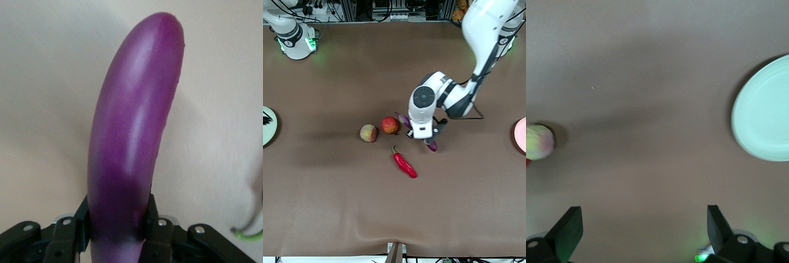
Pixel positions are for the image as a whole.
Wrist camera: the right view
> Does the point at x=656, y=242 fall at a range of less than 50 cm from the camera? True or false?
False
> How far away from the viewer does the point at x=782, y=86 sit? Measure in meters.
Approximately 0.398 m
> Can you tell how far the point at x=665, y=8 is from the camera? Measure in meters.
Approximately 0.361 m
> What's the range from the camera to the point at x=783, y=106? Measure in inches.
Approximately 16.4 in
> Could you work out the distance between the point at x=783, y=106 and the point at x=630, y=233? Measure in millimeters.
Approximately 550 mm
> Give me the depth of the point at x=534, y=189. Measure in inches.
Approximately 23.6 in
